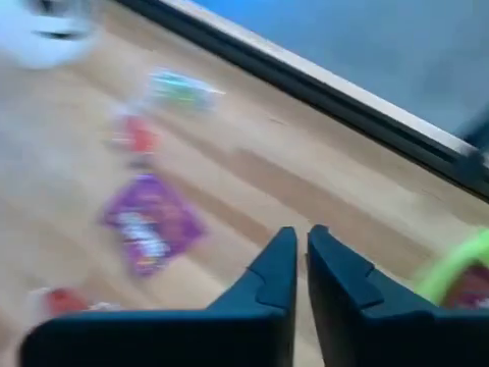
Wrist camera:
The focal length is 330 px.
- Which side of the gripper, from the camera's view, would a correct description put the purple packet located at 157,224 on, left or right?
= left
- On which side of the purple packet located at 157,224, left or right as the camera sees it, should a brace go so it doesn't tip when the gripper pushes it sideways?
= left
